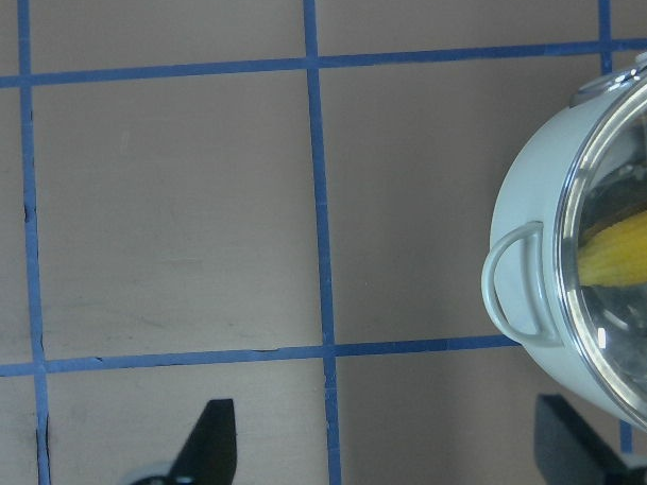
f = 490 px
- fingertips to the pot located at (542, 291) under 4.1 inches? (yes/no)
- No
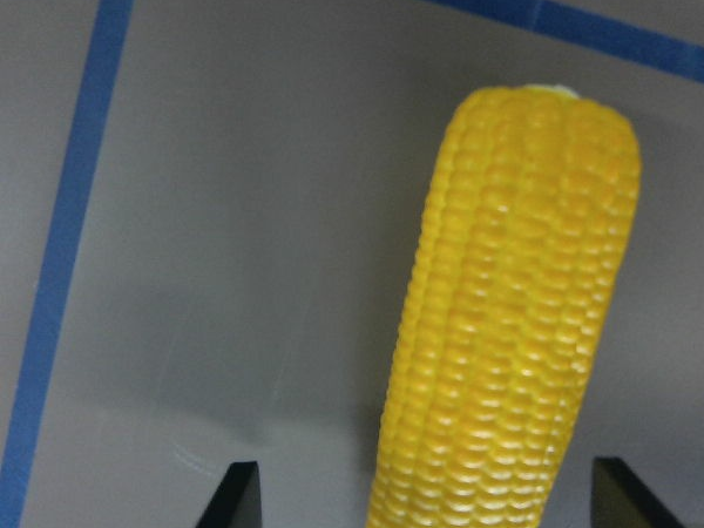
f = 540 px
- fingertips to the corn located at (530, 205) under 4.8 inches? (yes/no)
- Yes
